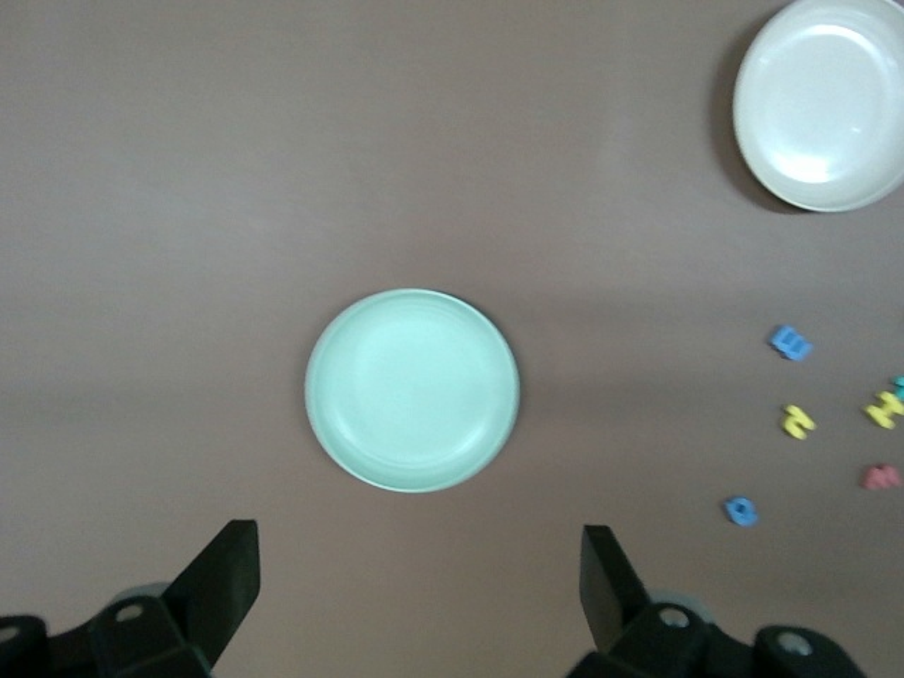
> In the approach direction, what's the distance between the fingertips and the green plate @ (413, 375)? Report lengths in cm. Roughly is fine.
38 centimetres
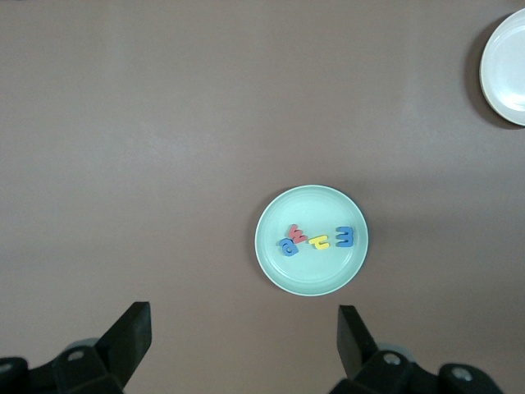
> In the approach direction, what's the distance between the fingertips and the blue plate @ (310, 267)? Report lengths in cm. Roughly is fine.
41 centimetres
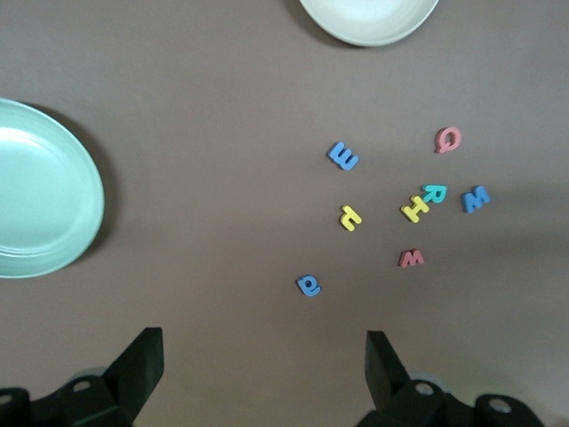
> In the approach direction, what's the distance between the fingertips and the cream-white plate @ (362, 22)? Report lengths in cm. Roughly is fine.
28 centimetres
